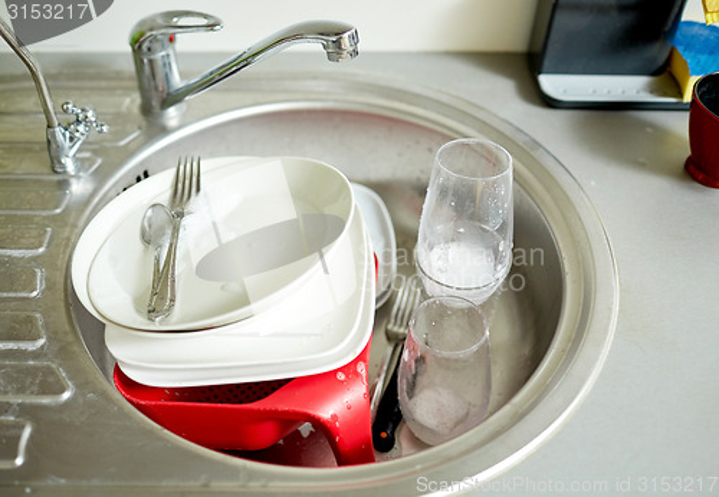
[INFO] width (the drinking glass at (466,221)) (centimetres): 8
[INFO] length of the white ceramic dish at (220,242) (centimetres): 25
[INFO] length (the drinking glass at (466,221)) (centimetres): 14
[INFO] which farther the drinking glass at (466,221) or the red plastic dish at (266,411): drinking glass
